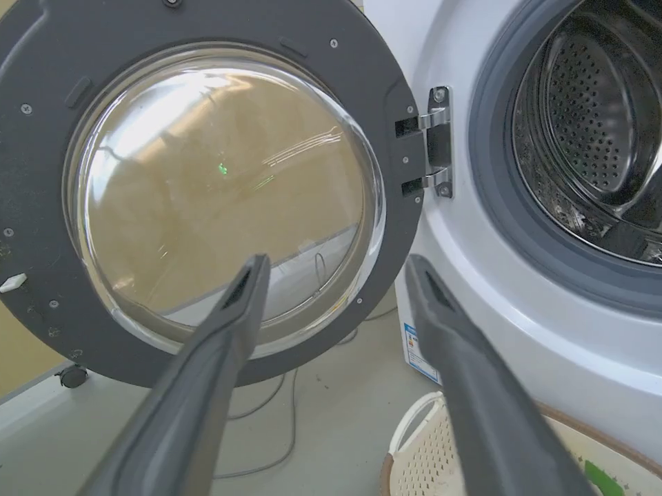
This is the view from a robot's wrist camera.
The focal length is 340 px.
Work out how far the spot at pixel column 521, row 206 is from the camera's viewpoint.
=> The camera is 41.6 centimeters from the spot at pixel column 521, row 206.
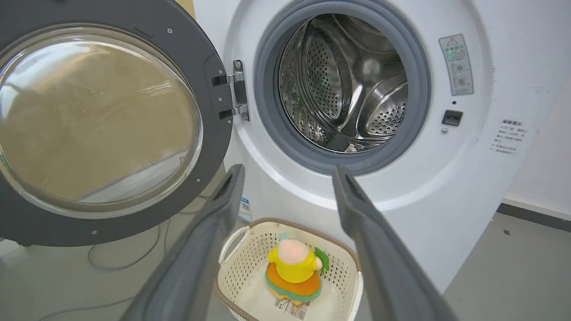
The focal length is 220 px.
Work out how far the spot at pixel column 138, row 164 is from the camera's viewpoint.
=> The camera is 38.5 centimeters from the spot at pixel column 138, row 164.
